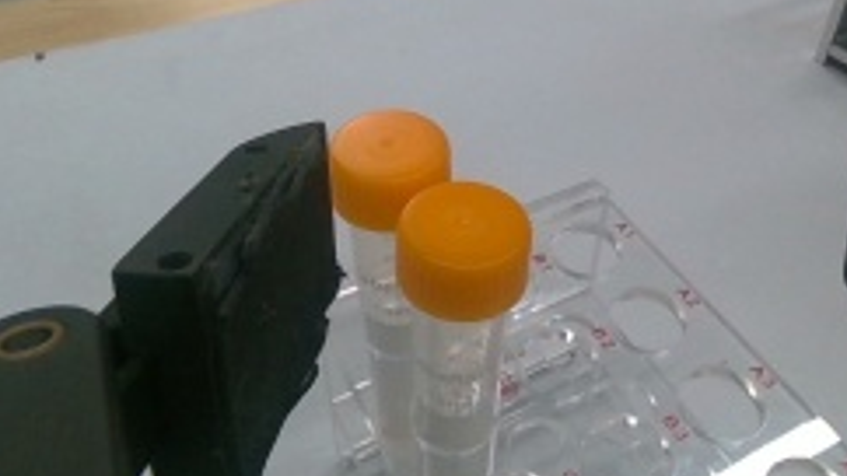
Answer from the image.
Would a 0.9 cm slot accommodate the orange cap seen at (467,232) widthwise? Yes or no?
no
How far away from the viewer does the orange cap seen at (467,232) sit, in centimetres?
11.5
